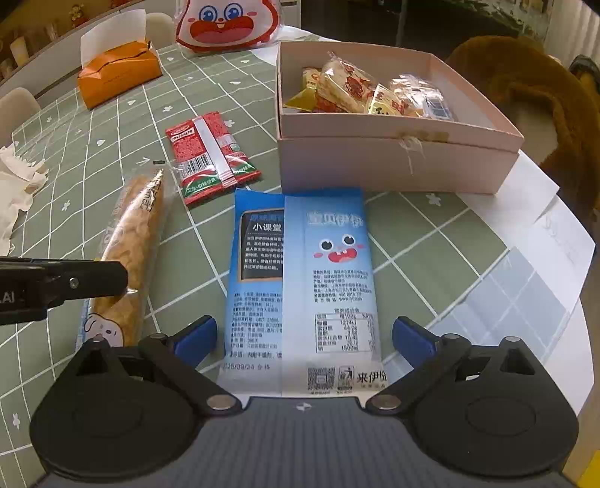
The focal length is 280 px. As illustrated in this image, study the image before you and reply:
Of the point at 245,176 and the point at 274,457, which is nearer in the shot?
the point at 274,457

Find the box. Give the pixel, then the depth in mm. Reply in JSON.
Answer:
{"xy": [398, 165], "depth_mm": 191}

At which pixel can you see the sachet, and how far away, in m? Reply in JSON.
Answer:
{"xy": [210, 158], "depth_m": 0.225}

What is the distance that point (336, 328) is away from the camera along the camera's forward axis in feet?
0.477

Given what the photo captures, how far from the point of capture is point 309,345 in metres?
0.141

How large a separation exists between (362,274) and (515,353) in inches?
4.05

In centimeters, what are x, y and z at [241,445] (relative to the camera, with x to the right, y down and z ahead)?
(-1.2, 3.7, 4.3)

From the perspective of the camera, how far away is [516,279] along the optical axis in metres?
0.170

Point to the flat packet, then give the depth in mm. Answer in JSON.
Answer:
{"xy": [300, 278], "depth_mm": 161}

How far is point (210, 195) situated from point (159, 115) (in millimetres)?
197

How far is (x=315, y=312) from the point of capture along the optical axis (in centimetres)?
15.0

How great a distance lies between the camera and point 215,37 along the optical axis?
1.300ft

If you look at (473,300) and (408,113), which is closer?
(473,300)

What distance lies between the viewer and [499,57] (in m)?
0.415

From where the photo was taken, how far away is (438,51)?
4.895ft

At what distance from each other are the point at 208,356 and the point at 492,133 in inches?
9.71

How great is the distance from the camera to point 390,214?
200mm

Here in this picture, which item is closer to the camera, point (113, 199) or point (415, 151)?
point (415, 151)

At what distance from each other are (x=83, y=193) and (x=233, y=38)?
403mm

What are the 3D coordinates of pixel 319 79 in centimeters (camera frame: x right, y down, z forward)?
(1.5, -16.0, 22.3)

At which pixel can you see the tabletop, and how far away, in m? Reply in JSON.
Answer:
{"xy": [431, 240], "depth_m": 0.188}
